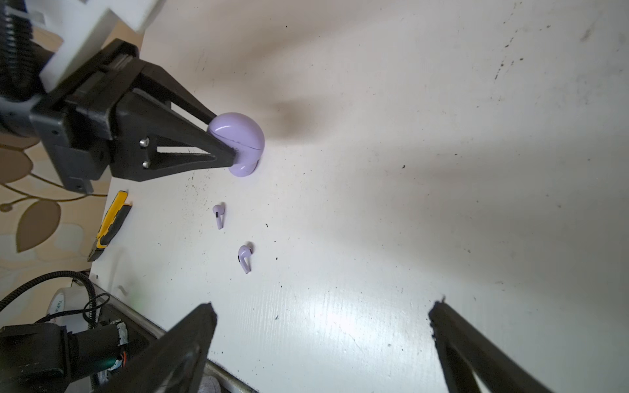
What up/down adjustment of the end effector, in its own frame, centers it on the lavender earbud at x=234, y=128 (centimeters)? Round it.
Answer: It's 5 cm up.
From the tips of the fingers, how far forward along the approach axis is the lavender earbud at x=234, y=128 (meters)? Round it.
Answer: Looks like 0.13 m.
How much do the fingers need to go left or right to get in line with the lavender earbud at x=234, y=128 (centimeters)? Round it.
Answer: It's 7 cm to the left.
